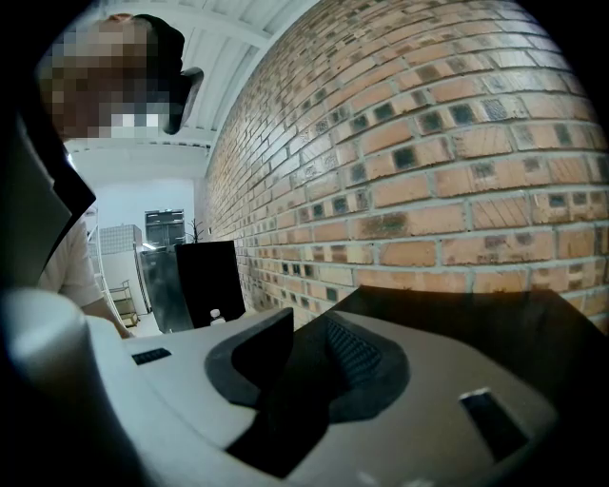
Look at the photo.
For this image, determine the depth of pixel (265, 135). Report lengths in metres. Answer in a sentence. The distance between the lens and pixel (265, 135) is 0.577 metres.
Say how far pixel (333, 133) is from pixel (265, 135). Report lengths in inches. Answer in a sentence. The estimated distance from pixel (265, 135) to pixel (333, 133) is 16.5 inches.
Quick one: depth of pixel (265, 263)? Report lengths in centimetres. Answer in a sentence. From where the picture was taken, pixel (265, 263) is about 68.6 centimetres away.
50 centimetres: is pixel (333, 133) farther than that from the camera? nope
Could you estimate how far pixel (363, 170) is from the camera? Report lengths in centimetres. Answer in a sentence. The camera sees pixel (363, 170) at a depth of 29.4 centimetres.
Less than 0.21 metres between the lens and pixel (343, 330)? yep
